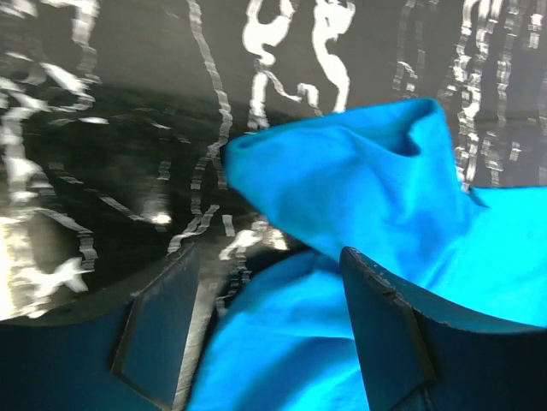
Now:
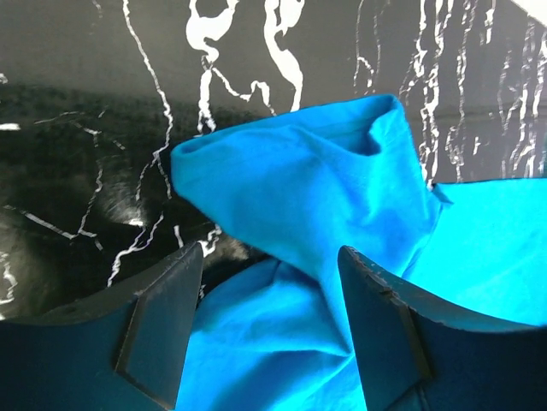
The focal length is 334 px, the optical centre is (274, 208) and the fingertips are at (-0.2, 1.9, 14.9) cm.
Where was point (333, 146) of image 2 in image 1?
[375, 146]
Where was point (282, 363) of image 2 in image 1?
[316, 349]
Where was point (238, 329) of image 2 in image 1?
[278, 313]
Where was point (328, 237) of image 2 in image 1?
[364, 233]
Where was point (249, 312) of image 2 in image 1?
[290, 298]
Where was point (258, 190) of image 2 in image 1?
[302, 186]
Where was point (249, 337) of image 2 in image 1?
[288, 322]
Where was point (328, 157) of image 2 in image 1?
[369, 156]
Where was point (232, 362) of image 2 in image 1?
[270, 344]
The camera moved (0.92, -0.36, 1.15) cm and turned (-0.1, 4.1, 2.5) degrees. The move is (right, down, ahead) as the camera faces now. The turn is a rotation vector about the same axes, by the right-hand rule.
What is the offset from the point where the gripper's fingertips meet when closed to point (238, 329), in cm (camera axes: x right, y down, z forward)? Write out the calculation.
Same point in image 1: (278, 313)
Lens distortion: small
Without the rotation = (278, 313) rotated by (0.1, -4.1, -2.5) degrees = (259, 313)
Shift in x = 259 − 238 = 21 px
Pixels from centre = 259 − 274 = -15 px
Depth = (focal length × move right − pixels from centre × move ahead) ÷ shift = (334 × 0.92 − (-15) × 1.15) ÷ 21 = (307.28 − (-17.25)) ÷ 21 = 324.53 ÷ 21 = 15.5 cm
Right of the camera = (x − centre x) × depth ÷ focal length = (238 − 274) × 15.5 ÷ 334 = -1.7 cm
Down from the camera = (y − centre y) × depth ÷ focal length = (329 − 208) × 15.5 ÷ 334 = 5.6 cm
Offset = (right, down, depth) − fingertips = (-1.7, 5.6, 15.5) − (-0.2, 1.9, 14.9) = (-1.5, 3.7, 0.6) cm
Between the fingers? no
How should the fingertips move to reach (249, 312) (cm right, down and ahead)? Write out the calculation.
Same point in image 1: (290, 298)
Lens distortion: small
Without the rotation = (290, 298) rotated by (0.1, -4.1, -2.5) degrees = (270, 297)
Shift in x = 270 − 249 = 21 px
Pixels from centre = 270 − 274 = -4 px
Depth = (focal length × move right − pixels from centre × move ahead) ÷ shift = (334 × 0.92 − (-4) × 1.15) ÷ 21 = (307.28 − (-4.6)) ÷ 21 = 311.88 ÷ 21 = 14.9 cm
Right of the camera = (x − centre x) × depth ÷ focal length = (249 − 274) × 14.9 ÷ 334 = -1.1 cm
Down from the camera = (y − centre y) × depth ÷ focal length = (312 − 208) × 14.9 ÷ 334 = 4.6 cm
Offset = (right, down, depth) − fingertips = (-1.1, 4.6, 14.9) − (-0.2, 1.9, 14.9) = (-0.9, 2.7, 0.0) cm
Between the fingers? maybe
